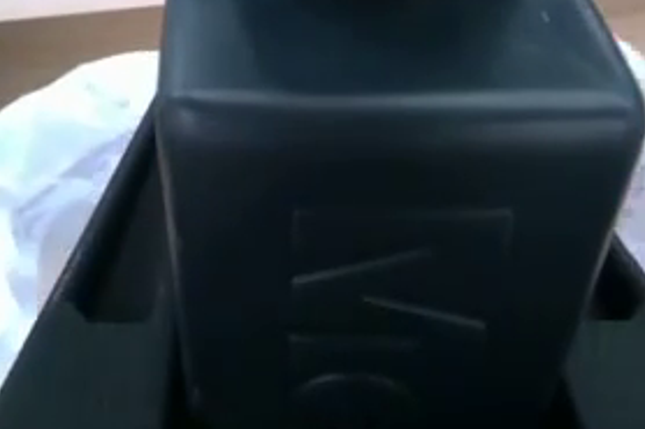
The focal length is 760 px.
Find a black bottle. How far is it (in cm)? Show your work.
Pixel: (400, 103)
Edge pixels: (158, 90), (636, 90)
Apparent size = 636 - 158 = 478 px
Real size ≈ 3.6 cm
Distance = focal length * real size / apparent size = 760 * 3.6 / 478 = 5.7 cm
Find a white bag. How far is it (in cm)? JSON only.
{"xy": [29, 172], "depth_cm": 34.2}
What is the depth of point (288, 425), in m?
0.073
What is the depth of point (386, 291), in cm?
6.3
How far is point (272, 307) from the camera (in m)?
0.064
